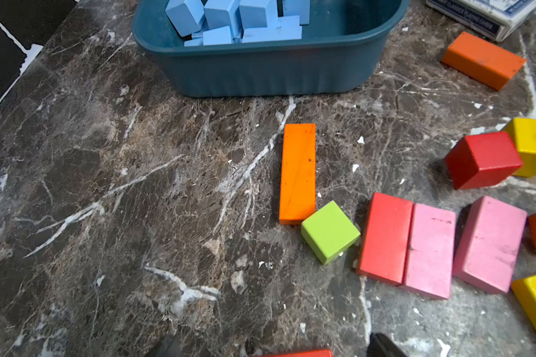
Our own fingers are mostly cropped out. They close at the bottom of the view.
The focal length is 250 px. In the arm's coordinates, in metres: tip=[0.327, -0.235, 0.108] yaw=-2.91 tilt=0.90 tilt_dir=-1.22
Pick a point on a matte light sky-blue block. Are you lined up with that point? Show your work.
Matte light sky-blue block: at (296, 7)
Where the gripper would land if lowered vertically: (288, 333)
Gap right in the image ≈ 0.022 m
Gap up in the image ≈ 0.311 m
Image right, in the arm's axes = (cos(yaw), sin(yaw)) = (cos(-2.91), sin(-2.91)) = (-0.973, -0.230)
Image up, in the arm's axes = (-sin(yaw), cos(yaw)) = (0.230, -0.973)
Move = gap right × image right + gap up × image up = 0.022 × (-0.973, -0.230) + 0.311 × (0.230, -0.973) = (0.050, -0.308) m
Goal = tip + move = (0.327, -0.235) + (0.050, -0.308) = (0.377, -0.543) m
Distance to move = √(0.050² + (-0.308)²) = 0.312 m
Lined up (within 0.02 m)? 0.312 ≥ 0.02, so no
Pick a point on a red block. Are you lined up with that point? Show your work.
Red block: at (483, 159)
Where the gripper would land if lowered vertically: (288, 333)
Gap right in the image ≈ 0.147 m
Gap up in the image ≈ 0.107 m
Image right, in the arm's axes = (cos(yaw), sin(yaw)) = (cos(-2.91), sin(-2.91)) = (-0.973, -0.230)
Image up, in the arm's axes = (-sin(yaw), cos(yaw)) = (0.230, -0.973)
Move = gap right × image right + gap up × image up = 0.147 × (-0.973, -0.230) + 0.107 × (0.230, -0.973) = (-0.118, -0.138) m
Goal = tip + move = (0.327, -0.235) + (-0.118, -0.138) = (0.209, -0.373) m
Distance to move = √((-0.118)² + (-0.138)²) = 0.182 m
Lined up (within 0.02 m)? 0.182 ≥ 0.02, so no
